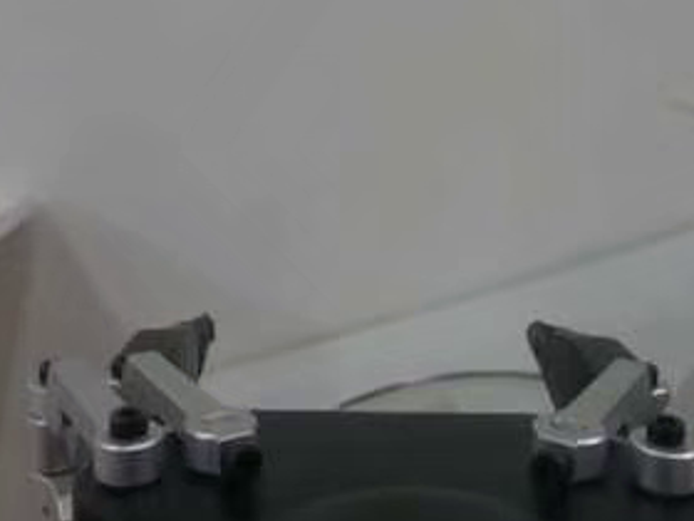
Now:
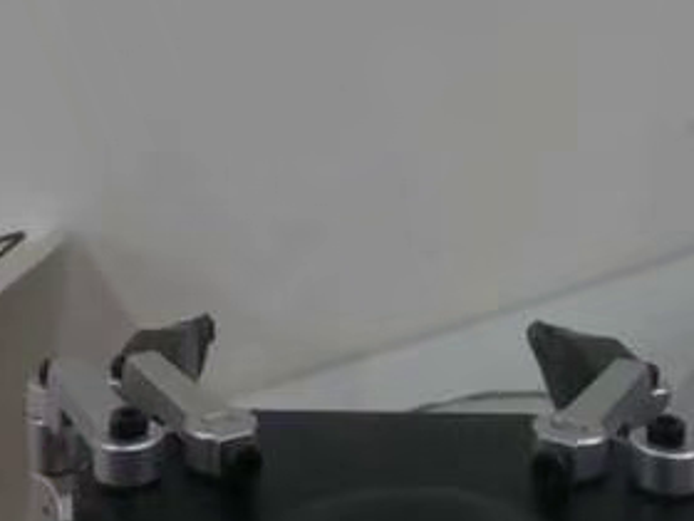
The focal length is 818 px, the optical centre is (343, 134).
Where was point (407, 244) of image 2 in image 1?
[382, 222]
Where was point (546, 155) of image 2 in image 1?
[524, 134]
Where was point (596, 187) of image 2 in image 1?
[573, 168]
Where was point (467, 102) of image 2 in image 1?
[445, 80]
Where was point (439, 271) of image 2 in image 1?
[414, 250]
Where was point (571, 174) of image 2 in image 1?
[548, 155]
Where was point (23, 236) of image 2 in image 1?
out of view
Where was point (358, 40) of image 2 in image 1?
[336, 14]
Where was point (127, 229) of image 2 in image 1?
[97, 202]
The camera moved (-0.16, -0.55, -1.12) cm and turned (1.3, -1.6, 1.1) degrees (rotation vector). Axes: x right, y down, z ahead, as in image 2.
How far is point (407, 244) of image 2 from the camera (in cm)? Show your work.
Same point in image 1: (382, 222)
Lens distortion: small
Without the rotation = (382, 222) rotated by (-1.3, 1.6, -1.1) degrees = (407, 240)
Disparity in y = 240 − 244 = -4 px, too small to triangulate
Estimated depth ≈ 73.6 cm
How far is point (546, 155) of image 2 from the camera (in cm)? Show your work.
Same point in image 1: (524, 134)
Lens distortion: small
Without the rotation = (524, 134) rotated by (-1.3, 1.6, -1.1) degrees = (548, 149)
Disparity in y = 149 − 155 = -6 px, too small to triangulate
Estimated depth ≈ 72.1 cm
